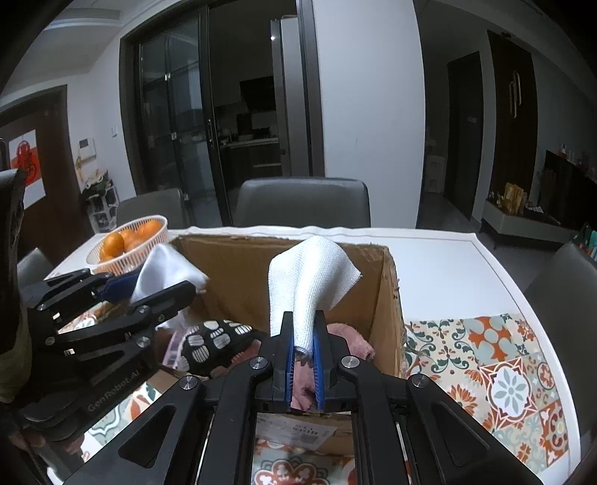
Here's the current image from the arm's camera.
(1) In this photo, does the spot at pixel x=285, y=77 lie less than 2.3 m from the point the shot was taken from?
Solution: Yes.
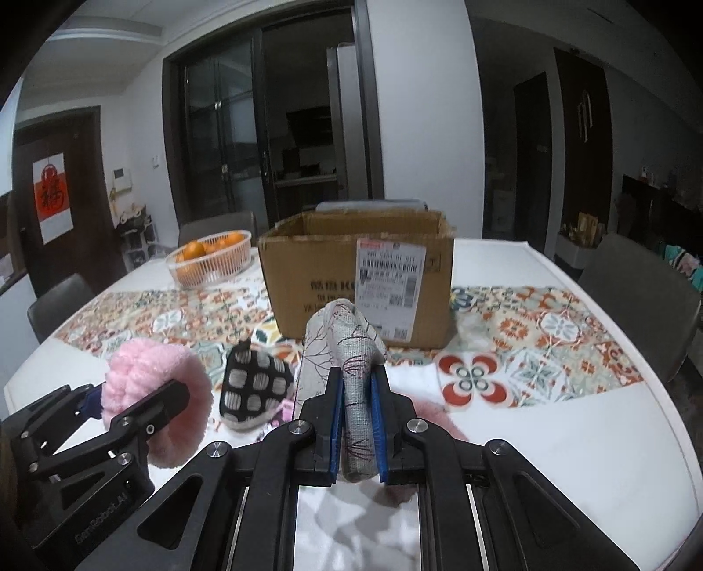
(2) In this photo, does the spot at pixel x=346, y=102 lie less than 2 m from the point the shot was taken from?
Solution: Yes.
